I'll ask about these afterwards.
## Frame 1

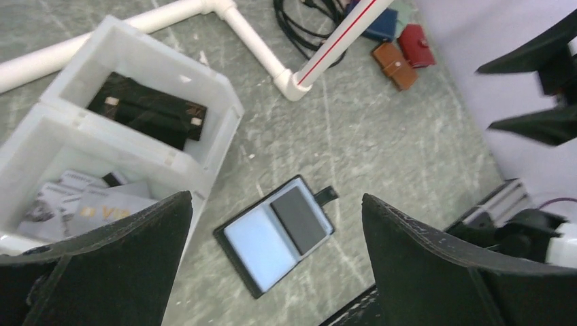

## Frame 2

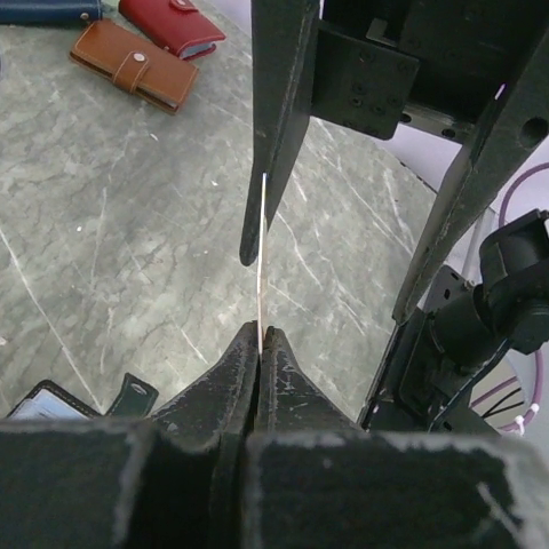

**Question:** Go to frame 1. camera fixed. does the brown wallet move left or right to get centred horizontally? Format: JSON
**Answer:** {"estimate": "left"}

